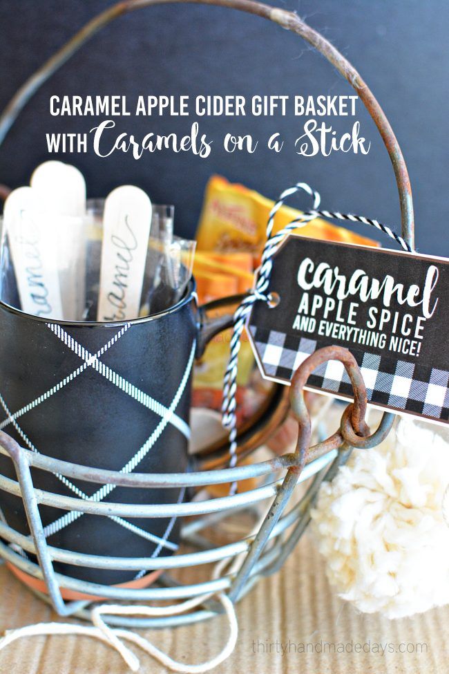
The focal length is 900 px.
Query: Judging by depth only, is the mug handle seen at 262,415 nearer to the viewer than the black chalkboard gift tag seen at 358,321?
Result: Nope
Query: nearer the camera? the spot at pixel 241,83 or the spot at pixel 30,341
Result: The spot at pixel 30,341
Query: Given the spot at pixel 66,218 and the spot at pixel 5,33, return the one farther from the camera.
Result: The spot at pixel 5,33
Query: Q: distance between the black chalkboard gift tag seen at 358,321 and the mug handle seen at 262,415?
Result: Roughly 104 millimeters
